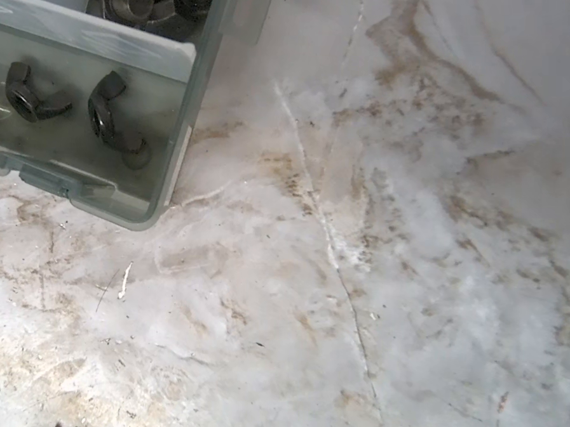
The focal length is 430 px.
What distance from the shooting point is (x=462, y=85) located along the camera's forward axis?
22.0cm

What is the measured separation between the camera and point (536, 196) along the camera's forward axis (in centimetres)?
22.3

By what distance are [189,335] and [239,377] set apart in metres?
0.031

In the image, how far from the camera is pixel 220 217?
213 mm

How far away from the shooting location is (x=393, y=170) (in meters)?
0.218

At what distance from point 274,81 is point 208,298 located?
10.3cm

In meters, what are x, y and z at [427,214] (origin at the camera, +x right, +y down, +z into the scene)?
(0.058, 0.001, 0.220)

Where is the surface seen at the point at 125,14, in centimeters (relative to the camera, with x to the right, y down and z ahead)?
(-7.0, -8.3, 18.1)

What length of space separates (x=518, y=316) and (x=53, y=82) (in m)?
0.239

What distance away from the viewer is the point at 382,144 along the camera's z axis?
218 millimetres

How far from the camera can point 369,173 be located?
8.58 inches

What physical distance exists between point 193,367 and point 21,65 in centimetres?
17.2

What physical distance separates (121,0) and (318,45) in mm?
92

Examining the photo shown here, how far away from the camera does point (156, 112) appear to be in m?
0.207

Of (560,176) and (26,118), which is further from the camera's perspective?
(560,176)

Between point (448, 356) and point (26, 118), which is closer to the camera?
point (26, 118)

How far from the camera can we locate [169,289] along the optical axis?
21.1 centimetres

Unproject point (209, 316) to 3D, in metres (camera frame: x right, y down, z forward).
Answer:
(-0.038, 0.049, 0.213)

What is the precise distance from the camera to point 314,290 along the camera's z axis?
21.7 centimetres

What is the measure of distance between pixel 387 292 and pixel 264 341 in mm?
60
